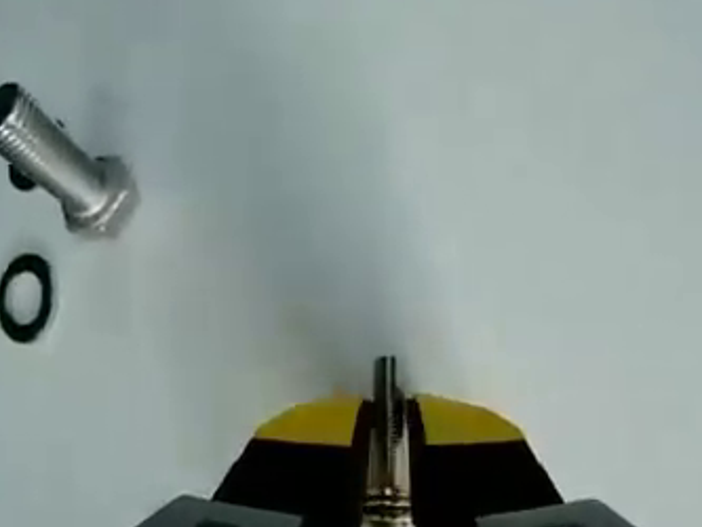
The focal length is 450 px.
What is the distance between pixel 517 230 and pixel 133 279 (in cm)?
13.3

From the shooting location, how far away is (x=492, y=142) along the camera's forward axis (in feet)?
0.497

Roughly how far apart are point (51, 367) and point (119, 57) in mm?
139

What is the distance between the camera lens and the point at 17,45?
0.184 metres

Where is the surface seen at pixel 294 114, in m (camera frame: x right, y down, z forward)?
(-0.021, -0.054, 0.158)

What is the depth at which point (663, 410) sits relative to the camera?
0.122 metres

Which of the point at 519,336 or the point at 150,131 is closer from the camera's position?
the point at 519,336

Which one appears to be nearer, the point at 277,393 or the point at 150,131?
the point at 277,393

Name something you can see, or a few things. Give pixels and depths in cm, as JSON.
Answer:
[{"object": "thin threaded metal stud", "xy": [386, 450], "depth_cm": 11.5}, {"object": "white table", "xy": [578, 95], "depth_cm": 15.6}, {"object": "thick metal cylinder", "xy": [55, 159], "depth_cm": 10.9}, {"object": "black washer", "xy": [24, 296], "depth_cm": 14.3}]

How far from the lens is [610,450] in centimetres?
12.1

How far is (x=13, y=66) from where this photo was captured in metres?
0.179

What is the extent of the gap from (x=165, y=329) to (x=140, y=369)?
0.056ft

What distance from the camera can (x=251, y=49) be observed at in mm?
168

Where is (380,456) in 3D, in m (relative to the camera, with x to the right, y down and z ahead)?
(0.007, 0.053, 0.114)

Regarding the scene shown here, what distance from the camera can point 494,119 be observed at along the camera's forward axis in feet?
0.506

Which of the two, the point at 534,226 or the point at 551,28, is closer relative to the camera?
the point at 534,226

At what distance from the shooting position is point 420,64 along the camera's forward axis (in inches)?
6.37

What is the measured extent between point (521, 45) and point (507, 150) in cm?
5.6
